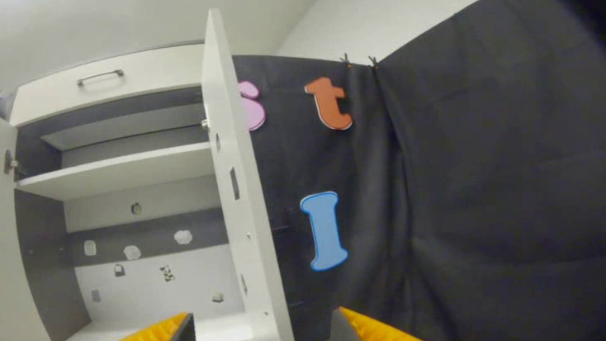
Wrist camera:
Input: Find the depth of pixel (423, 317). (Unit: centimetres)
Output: 95.0 cm
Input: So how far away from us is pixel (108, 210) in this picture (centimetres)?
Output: 59.5 cm
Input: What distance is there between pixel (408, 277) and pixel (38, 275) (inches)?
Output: 51.5 in
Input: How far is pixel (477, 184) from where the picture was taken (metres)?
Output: 0.841 m
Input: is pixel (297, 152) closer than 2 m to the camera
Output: yep
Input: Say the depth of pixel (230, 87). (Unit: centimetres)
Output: 26.6 cm
